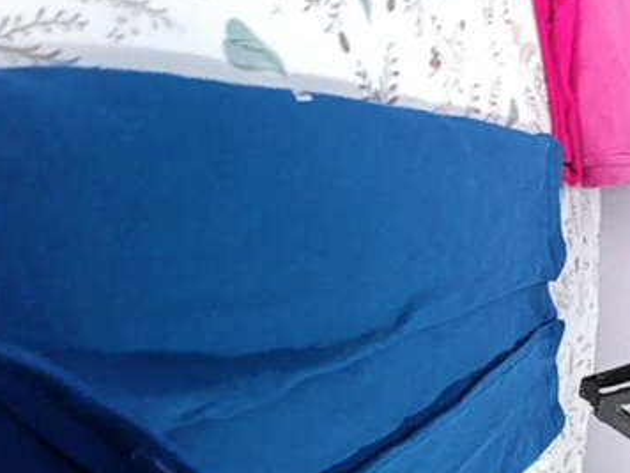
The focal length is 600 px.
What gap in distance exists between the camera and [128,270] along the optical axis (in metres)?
0.16

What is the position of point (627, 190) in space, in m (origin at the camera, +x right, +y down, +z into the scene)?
(0.376, -0.056, 0.660)

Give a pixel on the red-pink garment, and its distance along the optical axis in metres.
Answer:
(590, 48), 0.463 metres

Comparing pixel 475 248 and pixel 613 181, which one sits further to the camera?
pixel 613 181

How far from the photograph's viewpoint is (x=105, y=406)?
129 mm

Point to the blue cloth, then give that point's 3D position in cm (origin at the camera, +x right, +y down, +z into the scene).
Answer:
(138,225), at (-4.8, -0.3, 16.1)

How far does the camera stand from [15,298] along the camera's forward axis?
0.13 meters

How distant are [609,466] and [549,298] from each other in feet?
1.20

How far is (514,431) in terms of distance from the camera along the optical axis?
40.0 centimetres

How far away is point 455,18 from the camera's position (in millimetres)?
337

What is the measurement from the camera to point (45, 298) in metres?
0.14

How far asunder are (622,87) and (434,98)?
0.28 meters

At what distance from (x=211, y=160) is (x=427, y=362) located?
17.1cm

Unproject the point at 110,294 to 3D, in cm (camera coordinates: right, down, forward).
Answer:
(-5.5, 1.6, 15.6)

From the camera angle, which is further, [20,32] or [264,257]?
[264,257]

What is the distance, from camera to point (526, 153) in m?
0.40

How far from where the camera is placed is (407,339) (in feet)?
0.92

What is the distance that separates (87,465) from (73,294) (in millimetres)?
44

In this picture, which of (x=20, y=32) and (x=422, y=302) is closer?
(x=20, y=32)
